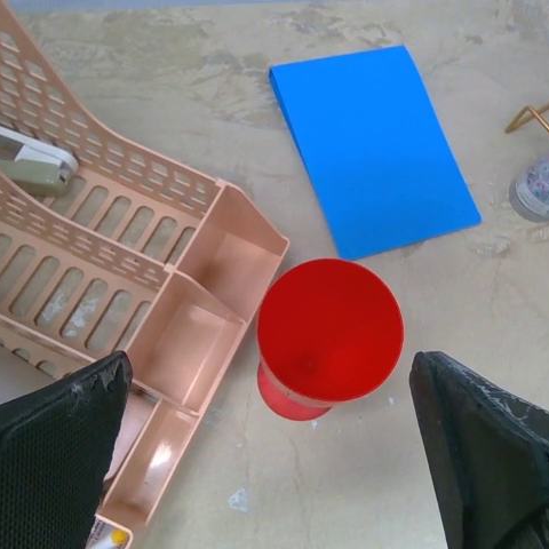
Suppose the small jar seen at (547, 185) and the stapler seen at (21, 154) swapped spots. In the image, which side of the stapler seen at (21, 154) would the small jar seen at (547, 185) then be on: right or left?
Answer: left
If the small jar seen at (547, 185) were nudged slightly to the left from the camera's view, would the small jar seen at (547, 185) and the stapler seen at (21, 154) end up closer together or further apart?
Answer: closer together
